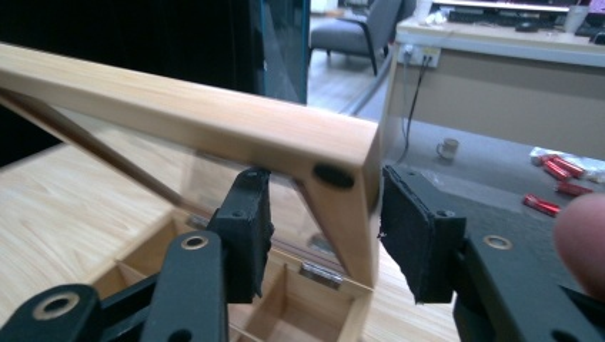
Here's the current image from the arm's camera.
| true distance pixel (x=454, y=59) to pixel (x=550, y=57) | 1 ft. |
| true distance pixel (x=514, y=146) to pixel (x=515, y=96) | 3 ft. |
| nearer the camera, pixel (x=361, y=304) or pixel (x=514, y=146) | Pixel (x=361, y=304). |
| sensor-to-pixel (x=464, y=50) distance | 4 ft. |
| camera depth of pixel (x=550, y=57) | 4 ft. |
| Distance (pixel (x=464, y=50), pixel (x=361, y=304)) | 5 ft. |
